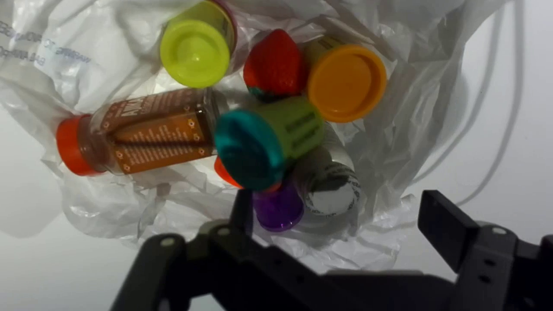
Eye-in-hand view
Along the camera's viewing axis, point (x=250, y=17) is 7.9 inches out.
The depth at point (x=14, y=217) is 11.6 inches.
Looking through the camera, point (x=21, y=112) is about 7.5 inches away.
Looking through the camera, point (x=490, y=176) is about 13.5 inches away.
